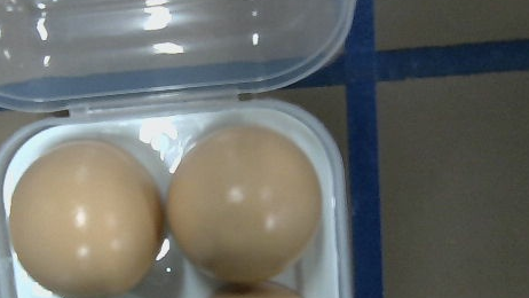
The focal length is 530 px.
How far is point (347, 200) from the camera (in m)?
0.183
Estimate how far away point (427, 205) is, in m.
0.184
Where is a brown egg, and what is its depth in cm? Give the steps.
Position in the image: (86, 221)
Endpoints: (67, 145), (105, 297)
Apparent size = √((105 - 67)² + (297 - 145)²) = 157 px
Real size ≈ 4.3 cm
Distance from the camera = focal length · real size / apparent size = 530 · 4.3 / 157 = 14.5 cm
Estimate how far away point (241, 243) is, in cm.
13.3
